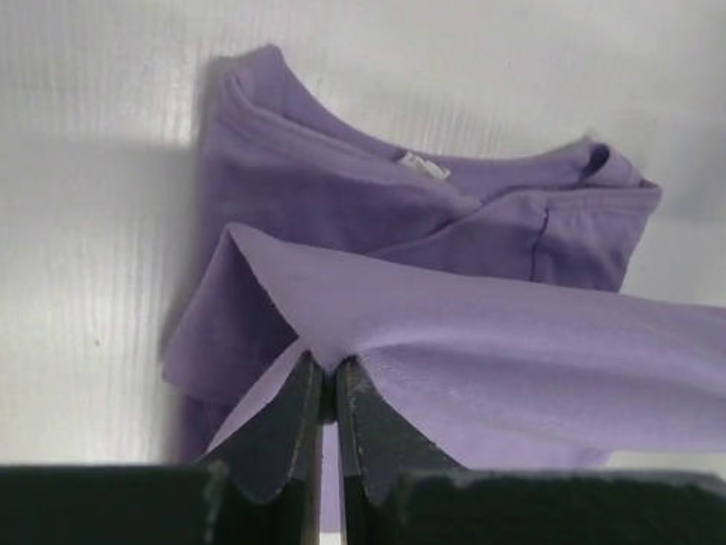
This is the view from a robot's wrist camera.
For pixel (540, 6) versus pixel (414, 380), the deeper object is pixel (540, 6).
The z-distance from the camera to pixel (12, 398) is 9.0 in.
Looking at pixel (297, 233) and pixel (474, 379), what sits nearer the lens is pixel (474, 379).
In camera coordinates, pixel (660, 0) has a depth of 11.3 in.
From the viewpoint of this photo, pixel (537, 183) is 11.7 in away.
